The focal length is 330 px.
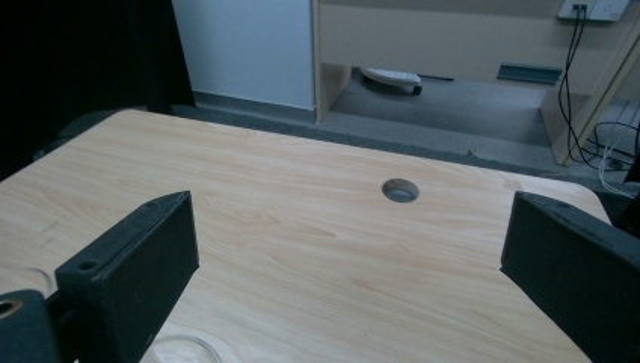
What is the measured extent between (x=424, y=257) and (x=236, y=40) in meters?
1.573

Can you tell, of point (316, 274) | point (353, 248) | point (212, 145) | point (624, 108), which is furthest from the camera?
point (624, 108)

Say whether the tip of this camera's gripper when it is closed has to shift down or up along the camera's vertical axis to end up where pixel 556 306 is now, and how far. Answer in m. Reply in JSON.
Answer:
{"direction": "down", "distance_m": 0.021}

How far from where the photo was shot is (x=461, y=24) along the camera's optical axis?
125.2 cm

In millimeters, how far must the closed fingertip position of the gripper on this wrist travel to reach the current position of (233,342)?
240

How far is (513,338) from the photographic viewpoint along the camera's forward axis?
0.290 m

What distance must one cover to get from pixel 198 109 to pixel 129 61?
1.549 ft

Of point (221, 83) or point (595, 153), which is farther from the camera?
point (221, 83)

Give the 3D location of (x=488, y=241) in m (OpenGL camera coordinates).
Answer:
(0.194, -0.069, -0.374)

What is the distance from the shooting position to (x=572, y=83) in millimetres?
1229

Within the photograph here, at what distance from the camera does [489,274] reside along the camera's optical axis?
34.0 centimetres

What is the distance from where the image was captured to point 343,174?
47.1 centimetres

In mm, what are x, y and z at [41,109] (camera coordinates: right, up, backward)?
(-1207, 311, -1416)

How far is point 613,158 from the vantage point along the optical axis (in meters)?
1.430

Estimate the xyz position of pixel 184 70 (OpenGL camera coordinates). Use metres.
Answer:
(-0.605, 0.500, -1.475)

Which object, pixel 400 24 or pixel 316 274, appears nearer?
pixel 316 274

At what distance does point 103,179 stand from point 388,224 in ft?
1.337

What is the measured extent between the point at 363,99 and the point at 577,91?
1010mm

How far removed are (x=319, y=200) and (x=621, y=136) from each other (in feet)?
5.946

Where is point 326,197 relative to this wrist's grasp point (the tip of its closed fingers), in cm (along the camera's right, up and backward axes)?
(0.2, -1.5, -32.2)

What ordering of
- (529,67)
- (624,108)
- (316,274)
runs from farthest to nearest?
(624,108)
(529,67)
(316,274)

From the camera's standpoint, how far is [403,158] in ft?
1.644

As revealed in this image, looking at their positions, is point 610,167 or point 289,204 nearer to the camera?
point 289,204

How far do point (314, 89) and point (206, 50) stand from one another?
2.049ft

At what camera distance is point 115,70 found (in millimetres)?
1514

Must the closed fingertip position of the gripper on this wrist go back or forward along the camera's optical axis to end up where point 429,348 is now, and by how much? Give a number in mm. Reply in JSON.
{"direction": "forward", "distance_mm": 172}

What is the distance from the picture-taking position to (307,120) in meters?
1.750
